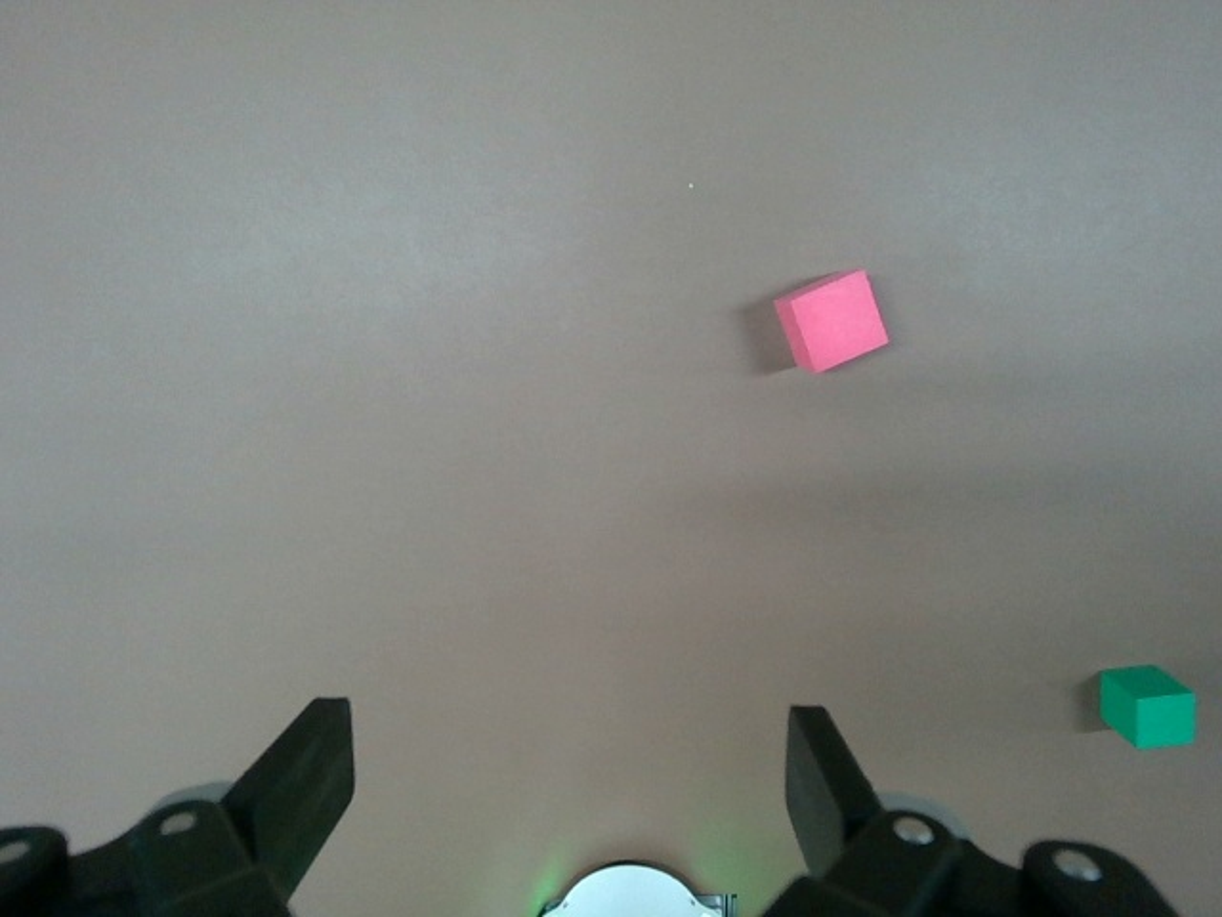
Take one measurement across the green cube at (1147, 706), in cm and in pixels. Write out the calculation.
Physical size ≈ 7.3 cm
Endpoints: (1147, 665), (1147, 747)
Apparent size = 747 − 665 = 82 px
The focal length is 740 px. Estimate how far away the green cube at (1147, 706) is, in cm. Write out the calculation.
Distance = focal length × physical size ÷ apparent size = 740 × 7.3 ÷ 82 = 65.9 cm
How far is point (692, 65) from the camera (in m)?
0.571
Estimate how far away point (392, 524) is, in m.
0.657
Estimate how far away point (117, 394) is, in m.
0.634
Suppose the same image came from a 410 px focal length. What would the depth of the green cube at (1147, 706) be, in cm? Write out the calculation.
Distance = focal length × physical size ÷ apparent size = 410 × 7.3 ÷ 82 = 36.5 cm
